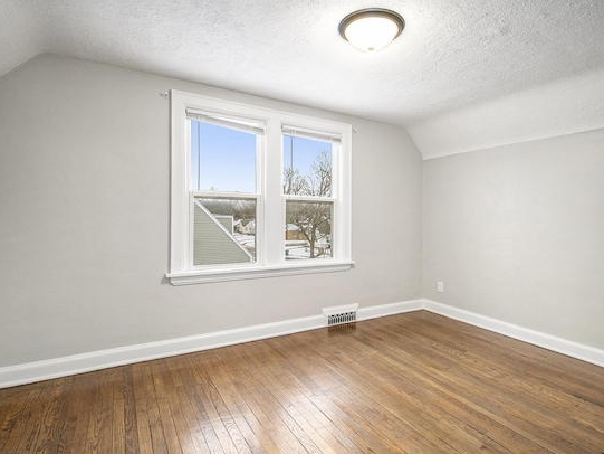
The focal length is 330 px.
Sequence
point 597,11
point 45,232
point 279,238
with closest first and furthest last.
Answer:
1. point 597,11
2. point 45,232
3. point 279,238

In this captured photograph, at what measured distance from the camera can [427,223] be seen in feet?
14.6

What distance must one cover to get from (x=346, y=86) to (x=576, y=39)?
1.70 m

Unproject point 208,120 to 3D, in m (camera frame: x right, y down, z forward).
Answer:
(-0.89, -1.02, 3.16)

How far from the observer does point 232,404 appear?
2184 millimetres

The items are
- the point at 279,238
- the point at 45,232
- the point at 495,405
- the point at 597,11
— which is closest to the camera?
the point at 597,11

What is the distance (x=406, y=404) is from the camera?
2.16 meters

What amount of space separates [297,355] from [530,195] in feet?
9.42

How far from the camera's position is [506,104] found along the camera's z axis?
3146 mm

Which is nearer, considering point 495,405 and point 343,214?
point 495,405

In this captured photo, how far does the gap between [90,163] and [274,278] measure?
1.89m

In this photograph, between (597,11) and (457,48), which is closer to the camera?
(597,11)

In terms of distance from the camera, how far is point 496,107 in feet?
10.6

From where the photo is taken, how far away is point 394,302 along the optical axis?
424 cm

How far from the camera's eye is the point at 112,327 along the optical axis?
8.96 feet

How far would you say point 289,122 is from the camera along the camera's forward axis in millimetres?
3507

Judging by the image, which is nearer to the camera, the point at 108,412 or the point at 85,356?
the point at 108,412

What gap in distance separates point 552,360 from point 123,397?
3507mm

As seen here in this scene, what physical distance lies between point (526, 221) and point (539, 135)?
88cm

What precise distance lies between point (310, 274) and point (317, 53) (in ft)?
7.19

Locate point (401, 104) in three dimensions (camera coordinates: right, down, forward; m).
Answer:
(1.07, -1.31, 3.45)

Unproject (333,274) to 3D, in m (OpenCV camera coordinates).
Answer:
(0.37, 0.55, 3.78)

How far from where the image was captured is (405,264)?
4332 millimetres
